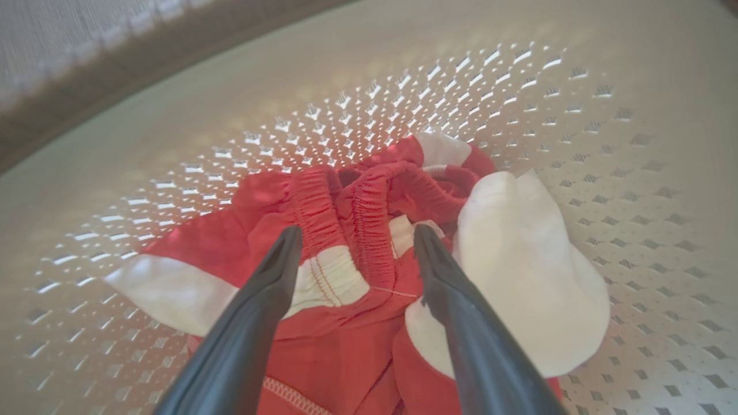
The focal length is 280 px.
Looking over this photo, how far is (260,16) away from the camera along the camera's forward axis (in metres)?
0.214

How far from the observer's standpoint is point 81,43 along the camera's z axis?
0.208m

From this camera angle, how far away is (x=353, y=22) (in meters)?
0.217

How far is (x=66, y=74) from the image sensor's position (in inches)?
8.02

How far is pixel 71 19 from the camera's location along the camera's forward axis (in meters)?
0.208
